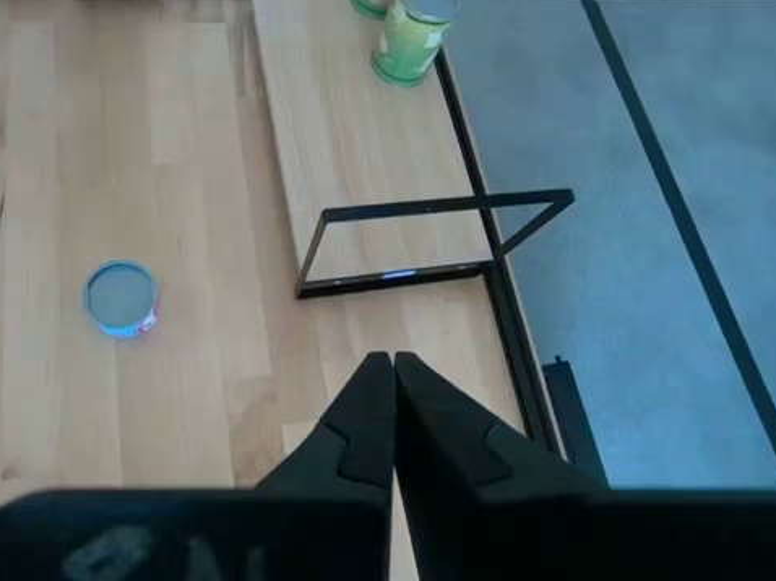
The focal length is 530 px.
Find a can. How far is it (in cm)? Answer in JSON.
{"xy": [392, 60], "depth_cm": 56.1}
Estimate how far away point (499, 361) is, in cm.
54.8
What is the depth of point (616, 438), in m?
1.45
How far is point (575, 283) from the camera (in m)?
1.59
